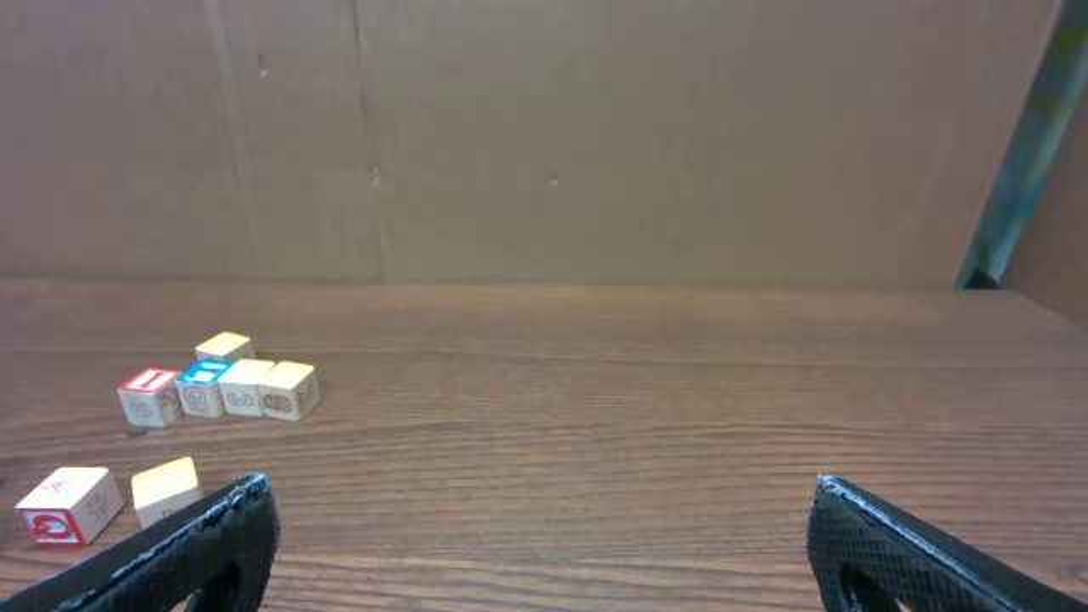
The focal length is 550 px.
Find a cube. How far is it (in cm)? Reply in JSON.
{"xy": [70, 507], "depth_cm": 29.4}
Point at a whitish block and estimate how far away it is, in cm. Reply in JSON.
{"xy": [164, 485], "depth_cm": 30.7}
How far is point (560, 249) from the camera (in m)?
0.622
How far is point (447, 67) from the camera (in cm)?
54.1
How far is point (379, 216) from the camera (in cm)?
60.5
